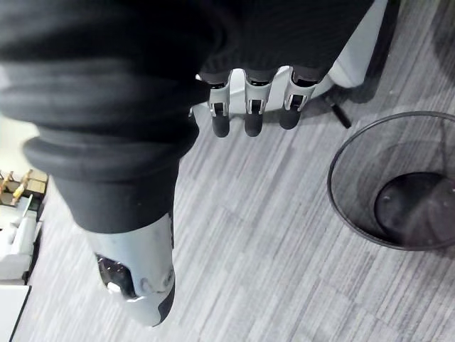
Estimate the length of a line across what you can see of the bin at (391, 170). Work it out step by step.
True size ≈ 36.3 cm
Edges: (391, 115), (391, 248)
Apparent size = 248 - 115 = 133 px
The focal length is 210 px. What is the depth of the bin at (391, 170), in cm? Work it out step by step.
Distance = focal length × true size / apparent size = 210 × 36.3 / 133 = 57.3 cm
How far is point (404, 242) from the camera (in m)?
0.501
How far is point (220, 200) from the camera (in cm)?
100.9
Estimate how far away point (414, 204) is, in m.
0.516
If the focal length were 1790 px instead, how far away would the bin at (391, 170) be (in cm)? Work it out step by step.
Distance = focal length × true size / apparent size = 1790 × 36.3 / 133 = 488.5 cm
